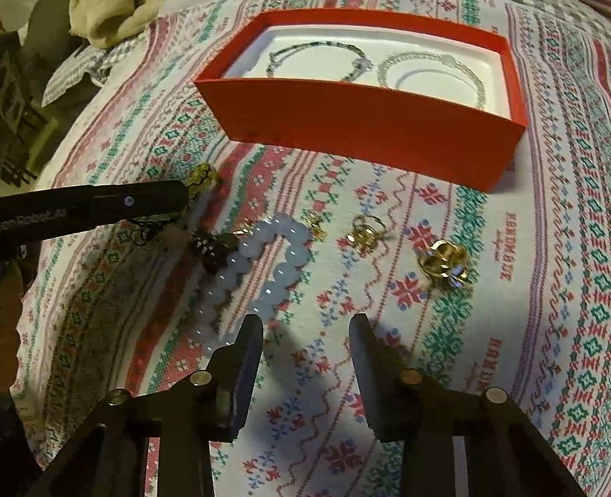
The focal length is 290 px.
How far into the scene is the red box at (364, 117), counting from the camera, in centimetres? -> About 13 centimeters.
Which is closer: the surface at (119, 380), the surface at (177, 411)? -> The surface at (177, 411).
distance camera the surface at (452, 128)
Use centimetres. -> About 12 centimeters.
